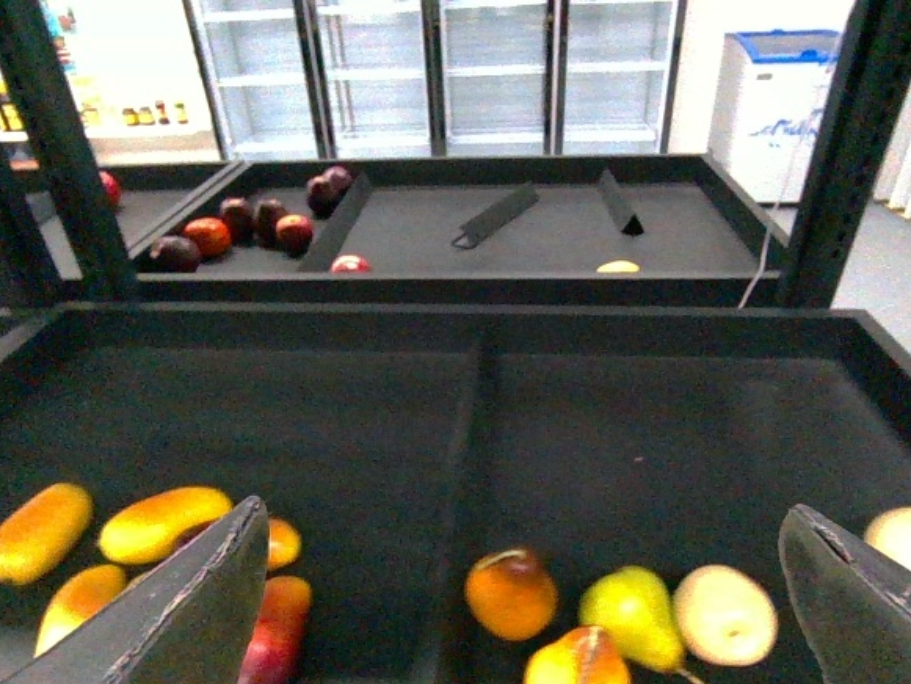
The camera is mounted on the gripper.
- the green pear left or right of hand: right
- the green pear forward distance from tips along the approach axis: 26.3 cm
